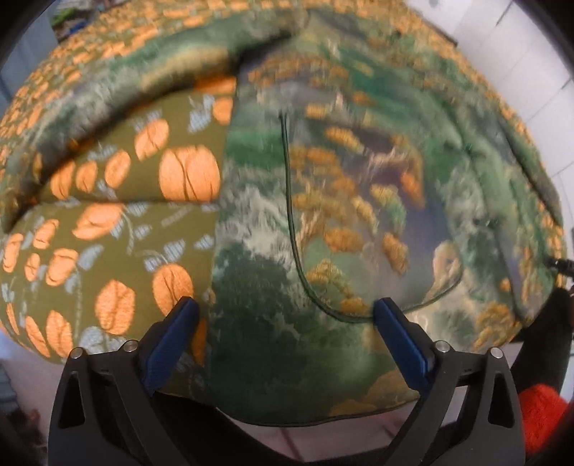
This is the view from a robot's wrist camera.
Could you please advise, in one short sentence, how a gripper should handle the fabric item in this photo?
Pinch a fold gently and lift slowly so the fabric doesn't snag or tear.
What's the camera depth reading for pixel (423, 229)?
13.1 cm
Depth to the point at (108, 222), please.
12.4 cm
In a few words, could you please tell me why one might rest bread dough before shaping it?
To relax the gluten.
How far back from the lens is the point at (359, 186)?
13.1 cm
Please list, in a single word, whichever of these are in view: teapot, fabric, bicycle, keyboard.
Fabric
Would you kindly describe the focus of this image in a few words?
Somewhat soft and blurry.
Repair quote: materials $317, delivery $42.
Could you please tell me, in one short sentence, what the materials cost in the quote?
The materials cost $317.
